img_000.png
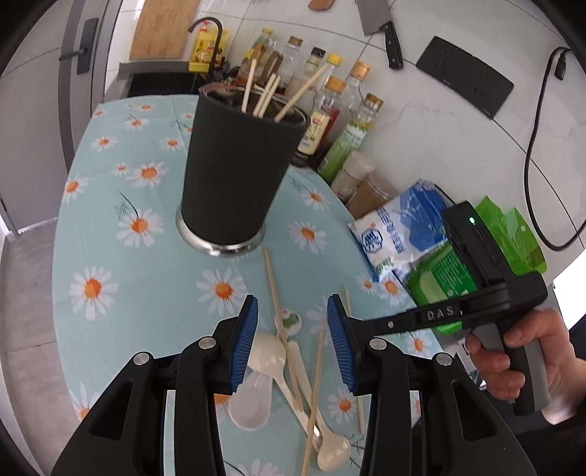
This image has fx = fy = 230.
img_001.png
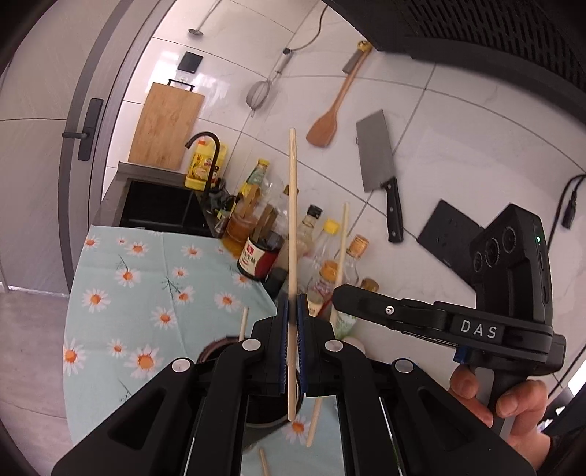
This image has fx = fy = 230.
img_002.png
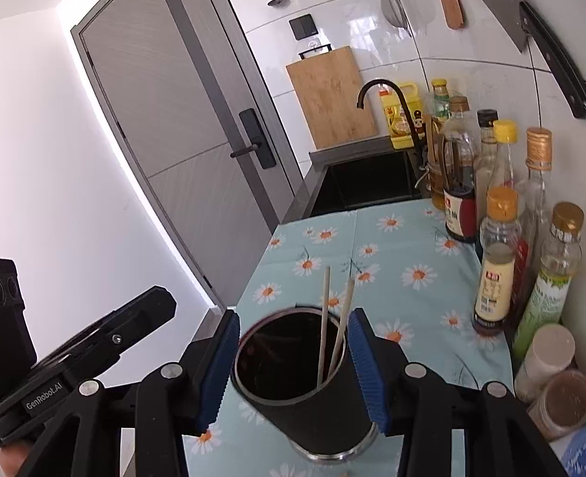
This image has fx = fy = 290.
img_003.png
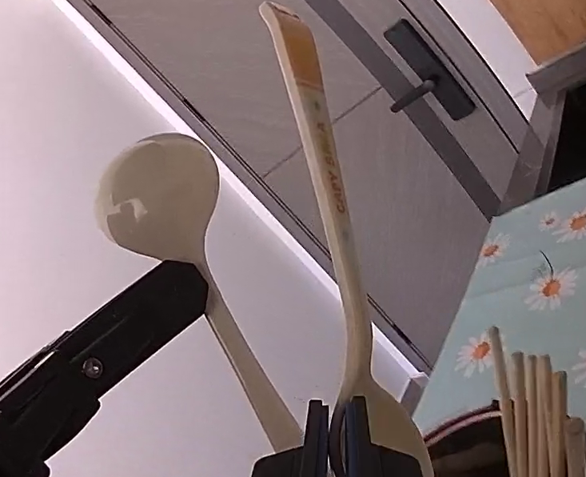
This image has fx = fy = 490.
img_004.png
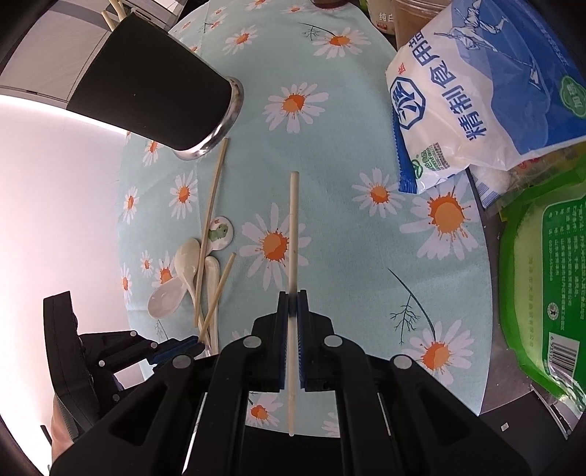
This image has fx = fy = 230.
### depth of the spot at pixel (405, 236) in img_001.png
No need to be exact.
0.38 meters.

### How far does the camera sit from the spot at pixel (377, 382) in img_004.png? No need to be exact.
0.06 meters.

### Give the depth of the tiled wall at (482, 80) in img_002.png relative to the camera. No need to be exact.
0.36 meters.

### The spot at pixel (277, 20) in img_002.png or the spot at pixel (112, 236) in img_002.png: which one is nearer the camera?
The spot at pixel (277, 20) in img_002.png.

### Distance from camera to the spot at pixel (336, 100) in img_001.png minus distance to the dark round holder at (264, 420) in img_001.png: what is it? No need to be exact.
0.37 meters.

